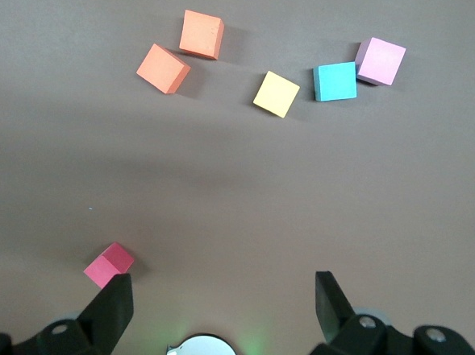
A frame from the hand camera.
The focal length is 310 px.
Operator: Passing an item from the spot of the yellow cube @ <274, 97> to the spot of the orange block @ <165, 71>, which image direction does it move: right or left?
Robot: left
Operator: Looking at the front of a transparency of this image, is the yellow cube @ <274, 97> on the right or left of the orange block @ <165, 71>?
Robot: right
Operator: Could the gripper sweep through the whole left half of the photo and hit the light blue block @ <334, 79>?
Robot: no
